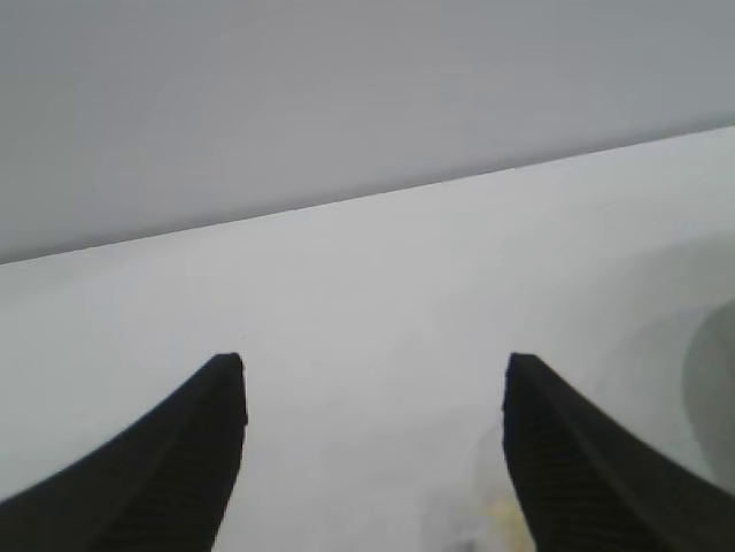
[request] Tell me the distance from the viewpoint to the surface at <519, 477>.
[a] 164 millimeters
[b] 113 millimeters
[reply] b
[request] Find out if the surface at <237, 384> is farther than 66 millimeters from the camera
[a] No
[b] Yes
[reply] b
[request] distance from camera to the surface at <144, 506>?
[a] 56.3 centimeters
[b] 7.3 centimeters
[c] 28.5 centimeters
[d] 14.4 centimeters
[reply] b
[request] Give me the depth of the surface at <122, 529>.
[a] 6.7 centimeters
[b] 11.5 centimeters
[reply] a
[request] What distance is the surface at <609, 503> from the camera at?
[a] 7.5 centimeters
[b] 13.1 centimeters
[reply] a
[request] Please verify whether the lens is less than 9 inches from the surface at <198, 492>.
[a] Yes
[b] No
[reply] a
